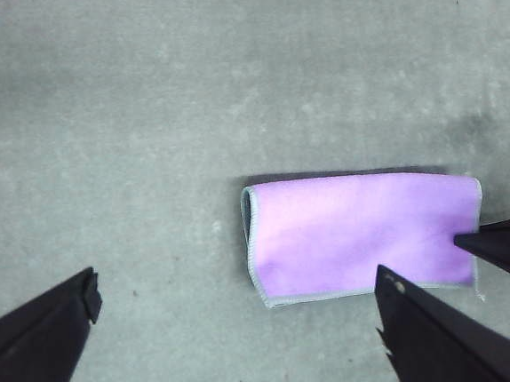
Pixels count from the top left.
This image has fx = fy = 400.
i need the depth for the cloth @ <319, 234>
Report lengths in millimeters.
about 373 mm
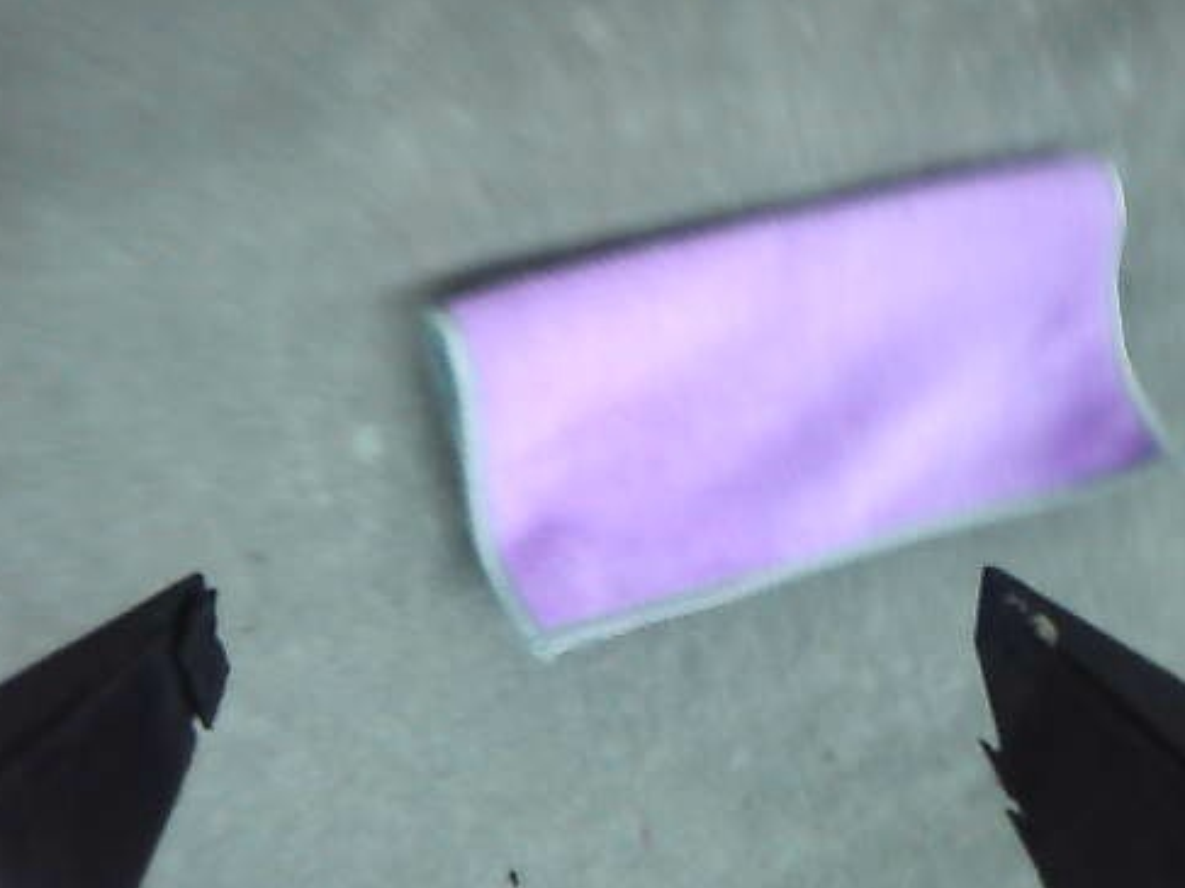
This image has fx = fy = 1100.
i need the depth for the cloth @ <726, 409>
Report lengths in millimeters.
about 349 mm
